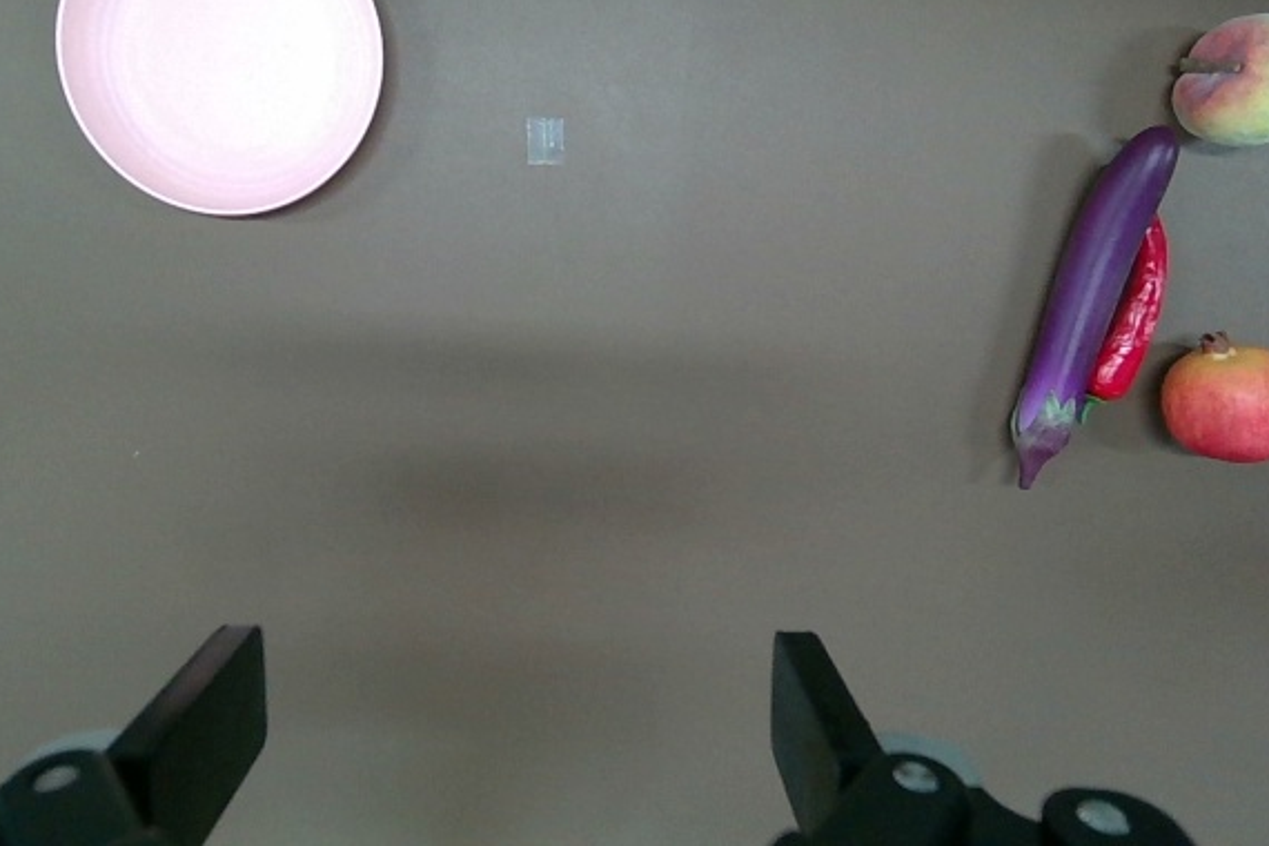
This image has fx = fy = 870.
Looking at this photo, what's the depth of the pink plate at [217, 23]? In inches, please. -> 21.4 inches.
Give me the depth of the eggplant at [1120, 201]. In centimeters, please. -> 54.7 centimeters.
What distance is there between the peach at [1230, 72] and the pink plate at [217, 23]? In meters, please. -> 0.633 meters.
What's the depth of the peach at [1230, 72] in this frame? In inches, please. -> 20.8 inches.
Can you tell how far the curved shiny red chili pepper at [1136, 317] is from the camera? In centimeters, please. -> 57.5 centimeters.
